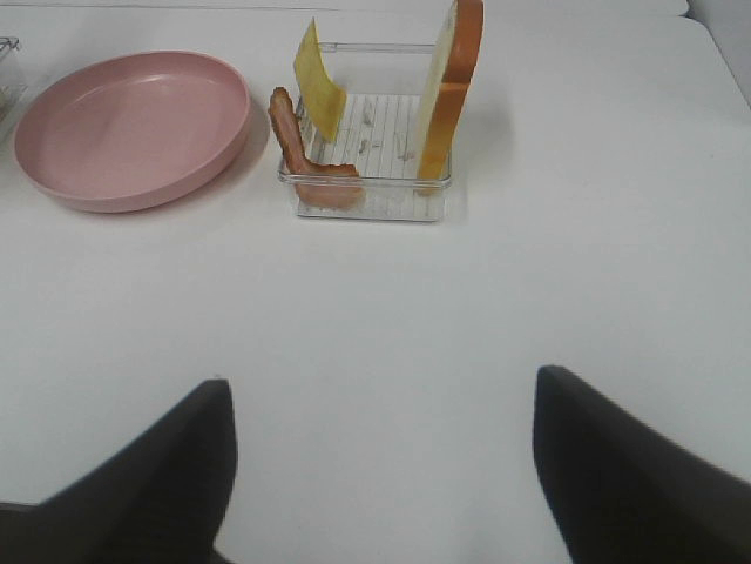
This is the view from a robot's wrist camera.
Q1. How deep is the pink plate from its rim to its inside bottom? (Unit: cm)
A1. around 2.3 cm

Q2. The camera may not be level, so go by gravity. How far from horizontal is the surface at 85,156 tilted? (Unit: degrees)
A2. around 1°

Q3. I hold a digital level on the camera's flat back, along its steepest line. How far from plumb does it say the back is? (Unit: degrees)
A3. around 53°

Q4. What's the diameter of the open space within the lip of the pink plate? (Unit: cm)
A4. around 19.6 cm

